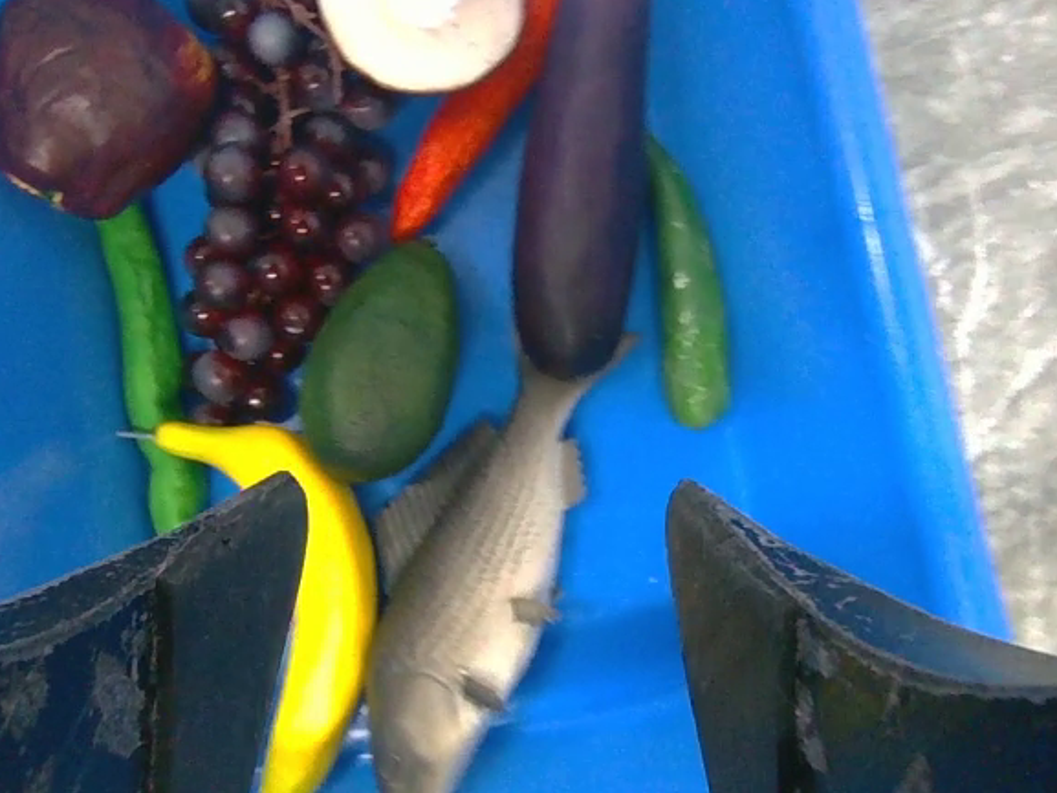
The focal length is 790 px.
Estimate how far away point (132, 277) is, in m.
0.332
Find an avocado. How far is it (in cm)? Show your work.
Location: (374, 391)
Endpoints: (351, 481), (415, 242)
Size in the image = √((415 − 351)² + (481 − 242)²) = 247 px
Actual size ≈ 9.7 cm
Depth = focal length × actual size / size in the image = 790 × 9.7 / 247 = 31.0 cm
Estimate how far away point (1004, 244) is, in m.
0.342
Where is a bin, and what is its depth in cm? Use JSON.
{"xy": [2, 480], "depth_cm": 25.9}
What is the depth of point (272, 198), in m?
0.306
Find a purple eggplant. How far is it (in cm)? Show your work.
Location: (585, 160)
Endpoints: (525, 156), (645, 169)
Size in the image = √((645 − 525)² + (169 − 156)²) = 121 px
Actual size ≈ 4.6 cm
Depth = focal length × actual size / size in the image = 790 × 4.6 / 121 = 30.0 cm
